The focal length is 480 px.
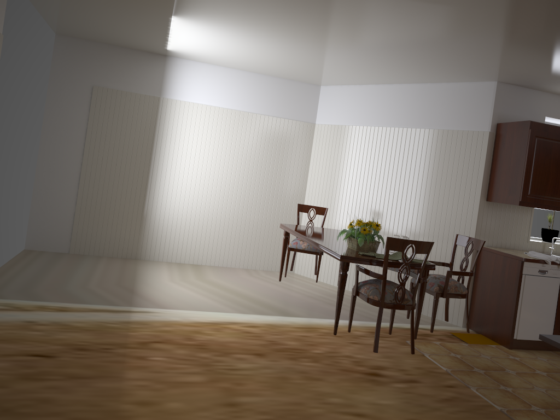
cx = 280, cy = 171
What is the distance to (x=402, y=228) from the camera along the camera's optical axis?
5.30 m

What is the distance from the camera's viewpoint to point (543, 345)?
432cm

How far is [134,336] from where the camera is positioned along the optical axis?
333 centimetres

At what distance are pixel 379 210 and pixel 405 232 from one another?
1.31 ft

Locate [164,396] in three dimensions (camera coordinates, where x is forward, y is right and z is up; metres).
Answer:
(2.54, -0.61, -1.19)

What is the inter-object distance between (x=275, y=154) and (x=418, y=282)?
3.25 m

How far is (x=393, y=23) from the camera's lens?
3.54 m

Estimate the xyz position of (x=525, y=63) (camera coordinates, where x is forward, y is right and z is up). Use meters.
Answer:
(4.04, 2.06, 0.90)

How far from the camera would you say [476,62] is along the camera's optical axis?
13.8 feet

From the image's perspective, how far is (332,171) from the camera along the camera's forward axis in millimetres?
6008

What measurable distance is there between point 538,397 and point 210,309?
254cm

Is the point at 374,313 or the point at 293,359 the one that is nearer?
the point at 293,359

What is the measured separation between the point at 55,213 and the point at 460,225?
14.5 feet

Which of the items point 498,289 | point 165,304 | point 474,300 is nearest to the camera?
point 165,304

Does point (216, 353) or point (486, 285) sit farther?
point (486, 285)

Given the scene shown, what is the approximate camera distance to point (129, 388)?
8.47ft

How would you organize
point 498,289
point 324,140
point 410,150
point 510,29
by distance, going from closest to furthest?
point 510,29
point 498,289
point 410,150
point 324,140

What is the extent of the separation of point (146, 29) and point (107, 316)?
8.82ft

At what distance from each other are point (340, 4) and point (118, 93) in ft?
10.8

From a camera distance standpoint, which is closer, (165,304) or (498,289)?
(165,304)

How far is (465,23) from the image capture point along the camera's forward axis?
131 inches

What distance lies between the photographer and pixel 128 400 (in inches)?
96.7

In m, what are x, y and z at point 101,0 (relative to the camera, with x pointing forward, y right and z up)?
(3.99, -1.47, 1.41)
